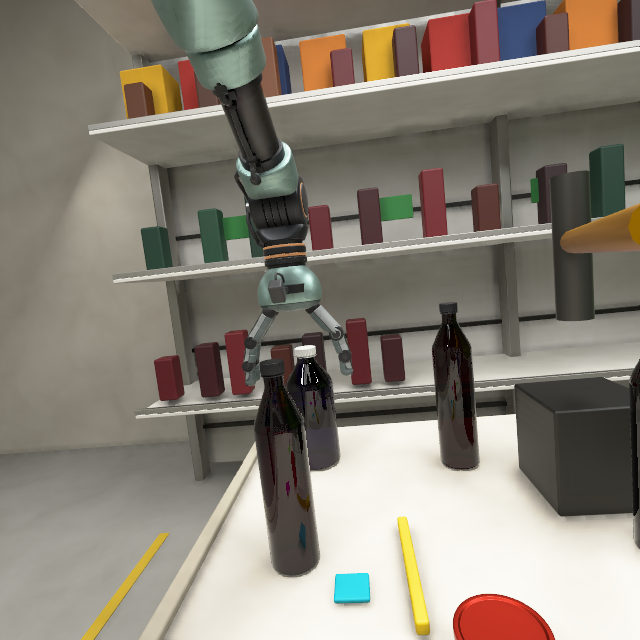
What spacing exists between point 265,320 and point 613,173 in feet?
6.370

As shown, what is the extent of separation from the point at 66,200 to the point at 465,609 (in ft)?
11.864

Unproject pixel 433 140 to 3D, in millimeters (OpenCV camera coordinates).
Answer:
(649, -1026, 2315)

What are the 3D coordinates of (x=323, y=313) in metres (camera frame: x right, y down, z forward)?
(0.005, -0.009, 0.562)

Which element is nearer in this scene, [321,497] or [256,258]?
[321,497]

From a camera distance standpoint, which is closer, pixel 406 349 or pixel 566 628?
pixel 566 628

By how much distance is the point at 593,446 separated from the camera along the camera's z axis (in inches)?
23.96

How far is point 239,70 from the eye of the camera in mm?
379

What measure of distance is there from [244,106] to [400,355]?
1.651 m

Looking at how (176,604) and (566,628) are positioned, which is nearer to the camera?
(566,628)

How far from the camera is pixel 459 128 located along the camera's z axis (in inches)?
90.38

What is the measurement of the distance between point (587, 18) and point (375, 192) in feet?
3.925

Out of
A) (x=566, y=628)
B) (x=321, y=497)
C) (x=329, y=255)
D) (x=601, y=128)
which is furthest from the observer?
(x=601, y=128)

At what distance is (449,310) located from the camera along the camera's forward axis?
2.568ft

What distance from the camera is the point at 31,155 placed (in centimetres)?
308.7

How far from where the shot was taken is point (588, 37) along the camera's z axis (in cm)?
180.6

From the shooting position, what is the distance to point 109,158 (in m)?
3.039

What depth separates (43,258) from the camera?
317.5 centimetres

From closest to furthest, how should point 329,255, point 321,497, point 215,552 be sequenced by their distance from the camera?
point 215,552 → point 321,497 → point 329,255

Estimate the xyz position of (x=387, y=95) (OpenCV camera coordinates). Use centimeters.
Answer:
(29.2, -97.0, 175.1)

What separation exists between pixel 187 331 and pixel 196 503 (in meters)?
0.998

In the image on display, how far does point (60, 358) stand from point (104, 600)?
220.2 cm

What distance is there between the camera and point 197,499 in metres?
2.325
